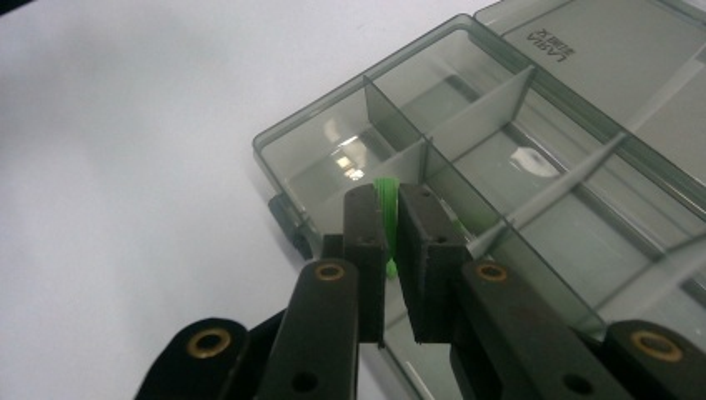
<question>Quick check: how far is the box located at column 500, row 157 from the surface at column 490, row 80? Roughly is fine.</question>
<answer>approx 53 mm</answer>
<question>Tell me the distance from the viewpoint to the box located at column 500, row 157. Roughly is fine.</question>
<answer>Estimated at 193 mm.</answer>
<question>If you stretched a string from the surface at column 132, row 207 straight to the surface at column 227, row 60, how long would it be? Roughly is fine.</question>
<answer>About 117 mm, straight-line.</answer>
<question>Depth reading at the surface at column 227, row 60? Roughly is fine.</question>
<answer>252 mm.</answer>
